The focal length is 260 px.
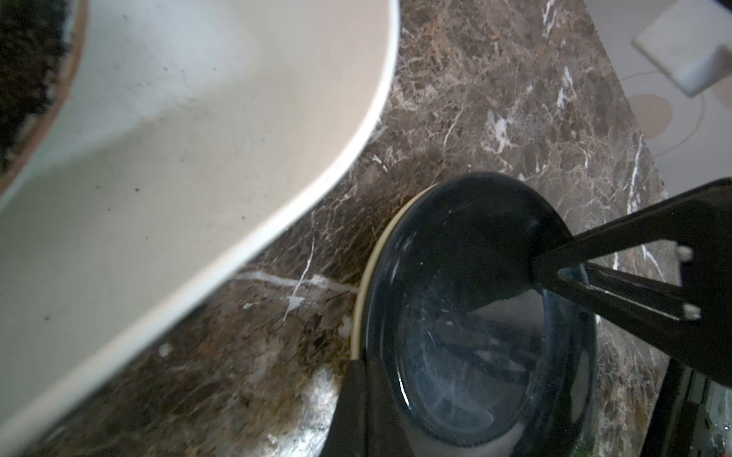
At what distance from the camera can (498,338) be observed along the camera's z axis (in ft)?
0.481

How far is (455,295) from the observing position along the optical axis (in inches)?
5.46

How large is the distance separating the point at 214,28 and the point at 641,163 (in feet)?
1.271

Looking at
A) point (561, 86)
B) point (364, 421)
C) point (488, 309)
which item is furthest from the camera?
point (561, 86)

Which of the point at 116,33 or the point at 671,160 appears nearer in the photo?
the point at 116,33

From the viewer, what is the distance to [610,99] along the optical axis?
260 millimetres

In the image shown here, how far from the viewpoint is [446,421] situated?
0.126m

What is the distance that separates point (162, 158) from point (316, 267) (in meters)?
0.068

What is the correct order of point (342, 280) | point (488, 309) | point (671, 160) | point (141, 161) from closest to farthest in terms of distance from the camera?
point (141, 161), point (342, 280), point (488, 309), point (671, 160)

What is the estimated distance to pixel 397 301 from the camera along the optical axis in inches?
4.80

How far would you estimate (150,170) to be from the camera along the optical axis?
0.089 meters

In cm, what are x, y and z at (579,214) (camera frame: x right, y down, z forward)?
(17.3, -1.1, 21.3)

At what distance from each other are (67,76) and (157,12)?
0.048 meters

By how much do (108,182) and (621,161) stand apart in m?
0.377

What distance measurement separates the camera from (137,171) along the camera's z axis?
87 millimetres

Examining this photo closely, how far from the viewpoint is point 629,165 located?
260 mm

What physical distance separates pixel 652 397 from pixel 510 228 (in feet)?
0.744

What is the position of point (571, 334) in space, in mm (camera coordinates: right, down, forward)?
(124, 60, 159)

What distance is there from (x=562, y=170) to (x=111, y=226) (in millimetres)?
274

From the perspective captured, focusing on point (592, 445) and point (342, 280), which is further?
point (592, 445)

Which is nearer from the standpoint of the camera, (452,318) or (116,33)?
(116,33)

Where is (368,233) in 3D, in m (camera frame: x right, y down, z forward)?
(0.001, 0.003, 0.130)

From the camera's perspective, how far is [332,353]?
11.6cm
